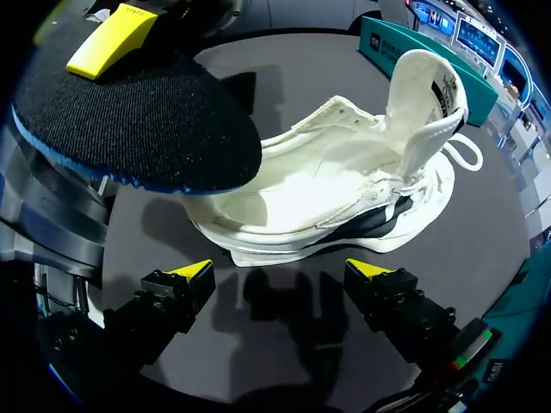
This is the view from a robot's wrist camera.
Out of the spot at [255, 353] and the spot at [423, 104], which one is the farther away?
=> The spot at [255, 353].
how far apart the spot at [222, 274] and the spot at [371, 71]
=> ~53.1 cm.
Is the spot at [393, 202] or the spot at [222, 274] the nearer one?
=> The spot at [393, 202].
depth from camera for the spot at [330, 77]
=> ~33.0 cm.
Which of the spot at [371, 71] and the spot at [240, 231] is at the front, depth-wise?
=> The spot at [240, 231].
